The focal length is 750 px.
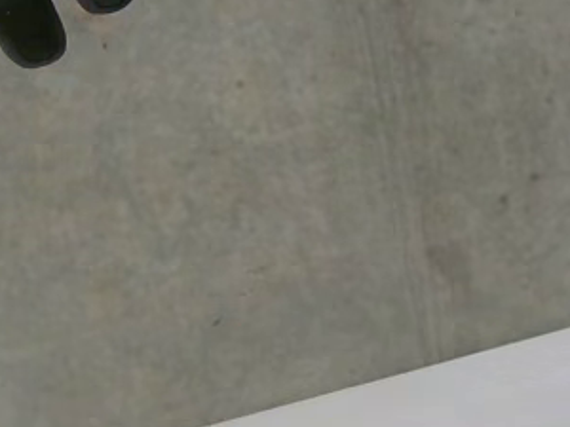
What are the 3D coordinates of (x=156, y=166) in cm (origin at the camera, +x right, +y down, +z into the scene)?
(-11.7, -4.3, 69.7)

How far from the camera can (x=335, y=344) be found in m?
0.745

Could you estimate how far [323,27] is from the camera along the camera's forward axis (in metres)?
0.696

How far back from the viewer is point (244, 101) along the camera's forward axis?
0.697 m

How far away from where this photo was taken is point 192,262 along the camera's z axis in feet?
2.345

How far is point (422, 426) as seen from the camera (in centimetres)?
64.2

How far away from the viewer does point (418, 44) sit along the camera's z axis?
709 mm

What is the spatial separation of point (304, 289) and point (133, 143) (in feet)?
0.699

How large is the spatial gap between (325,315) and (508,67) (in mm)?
304

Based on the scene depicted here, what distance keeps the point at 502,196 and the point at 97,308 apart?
411mm

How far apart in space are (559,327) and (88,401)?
1.599 feet

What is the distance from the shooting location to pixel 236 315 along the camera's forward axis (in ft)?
2.389

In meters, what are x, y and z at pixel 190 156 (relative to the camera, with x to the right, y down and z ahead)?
(-0.086, -0.052, 0.699)

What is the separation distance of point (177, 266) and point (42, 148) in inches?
6.31

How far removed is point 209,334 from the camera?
0.728 m

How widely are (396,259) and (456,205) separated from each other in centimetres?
8.1

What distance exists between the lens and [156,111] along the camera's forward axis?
0.689 m

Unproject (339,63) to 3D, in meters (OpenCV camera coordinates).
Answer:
(0.051, -0.140, 0.703)
